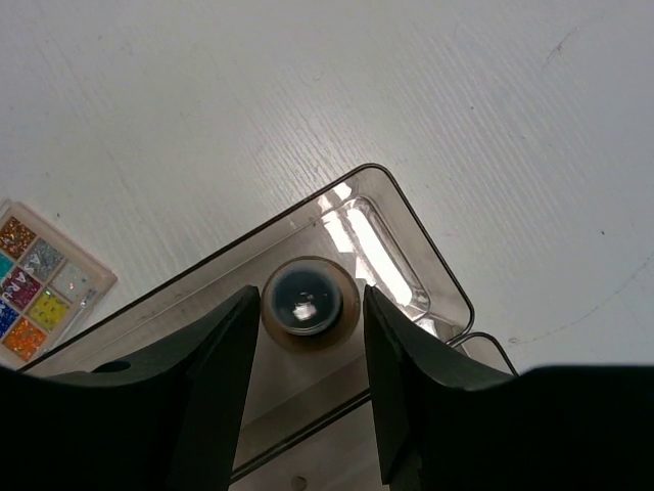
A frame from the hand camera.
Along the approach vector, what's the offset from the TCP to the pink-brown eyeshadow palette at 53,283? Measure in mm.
Still 39 millimeters.

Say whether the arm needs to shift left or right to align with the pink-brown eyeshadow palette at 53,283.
Hmm, left.

